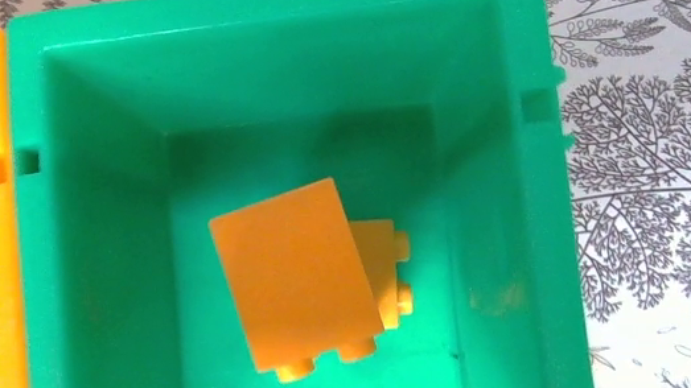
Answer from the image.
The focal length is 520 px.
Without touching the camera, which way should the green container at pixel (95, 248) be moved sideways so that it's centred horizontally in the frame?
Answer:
right
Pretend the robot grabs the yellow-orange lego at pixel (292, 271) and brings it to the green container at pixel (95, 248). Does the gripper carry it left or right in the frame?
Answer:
left
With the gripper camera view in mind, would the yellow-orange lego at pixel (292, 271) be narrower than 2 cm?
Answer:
no
